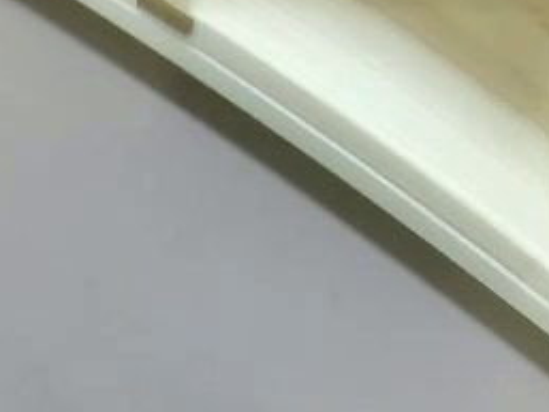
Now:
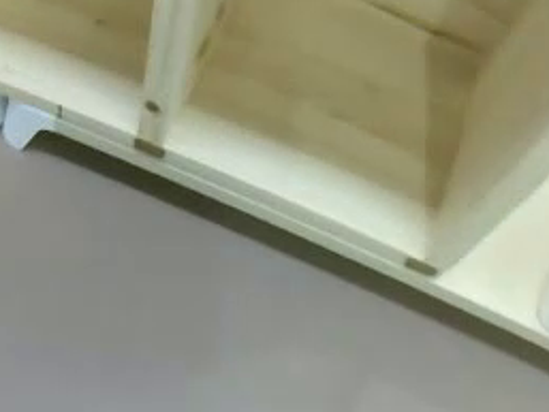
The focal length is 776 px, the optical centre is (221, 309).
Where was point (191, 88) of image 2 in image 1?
out of view
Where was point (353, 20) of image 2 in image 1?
out of view
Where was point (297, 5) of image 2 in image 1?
out of view
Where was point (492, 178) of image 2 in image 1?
out of view
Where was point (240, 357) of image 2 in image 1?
out of view
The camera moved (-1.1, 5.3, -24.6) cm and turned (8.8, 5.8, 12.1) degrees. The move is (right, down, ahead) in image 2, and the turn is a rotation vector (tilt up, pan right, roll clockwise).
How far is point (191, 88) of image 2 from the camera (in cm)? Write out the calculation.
Match in image 1: out of view, so can't triangulate
Depth: about 48.3 cm
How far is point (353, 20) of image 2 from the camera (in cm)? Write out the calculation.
Match in image 1: out of view, so can't triangulate
Depth: about 53.6 cm
